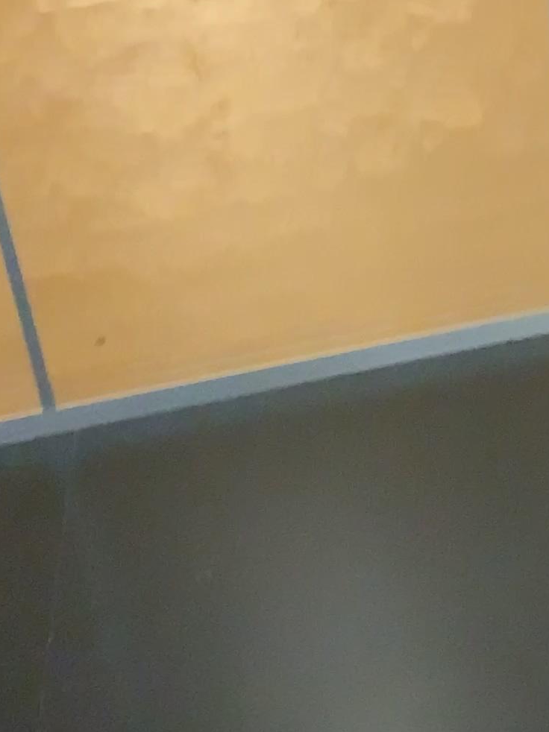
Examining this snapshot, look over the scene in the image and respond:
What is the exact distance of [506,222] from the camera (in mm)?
3499

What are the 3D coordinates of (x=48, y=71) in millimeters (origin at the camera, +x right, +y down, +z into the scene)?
(-605, -790, 3217)

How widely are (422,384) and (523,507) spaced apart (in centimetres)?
78

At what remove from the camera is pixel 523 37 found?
10.8ft

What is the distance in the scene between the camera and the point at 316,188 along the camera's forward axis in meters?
3.41

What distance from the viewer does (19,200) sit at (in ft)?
11.0

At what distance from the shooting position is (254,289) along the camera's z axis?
11.5ft

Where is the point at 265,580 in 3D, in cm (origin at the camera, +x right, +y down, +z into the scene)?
(-2, 46, 259)

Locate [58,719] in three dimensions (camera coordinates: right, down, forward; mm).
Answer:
(-398, 658, 2291)

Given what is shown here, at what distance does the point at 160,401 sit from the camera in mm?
3535

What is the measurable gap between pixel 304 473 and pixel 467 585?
0.68 meters

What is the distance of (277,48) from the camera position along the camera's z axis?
10.7ft

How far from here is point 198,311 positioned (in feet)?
11.5

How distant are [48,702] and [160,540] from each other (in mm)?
558

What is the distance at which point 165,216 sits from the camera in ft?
11.1
